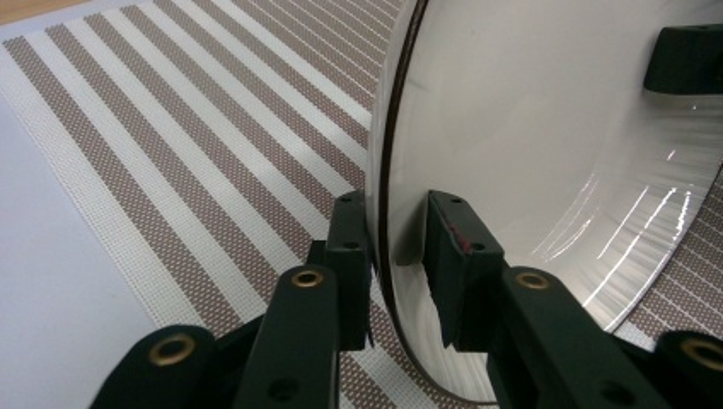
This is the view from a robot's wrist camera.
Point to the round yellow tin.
No round yellow tin in view.
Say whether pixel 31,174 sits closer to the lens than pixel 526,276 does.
Nope.
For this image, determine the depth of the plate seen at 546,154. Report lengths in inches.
6
